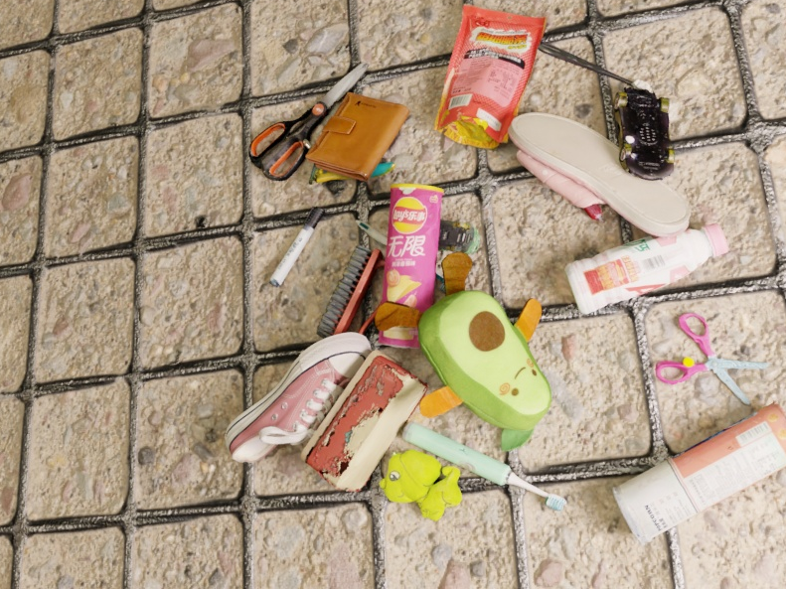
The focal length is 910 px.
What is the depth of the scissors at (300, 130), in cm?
136.6
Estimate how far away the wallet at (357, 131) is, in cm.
131.2
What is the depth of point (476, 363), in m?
1.085
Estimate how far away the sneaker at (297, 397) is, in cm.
118.2
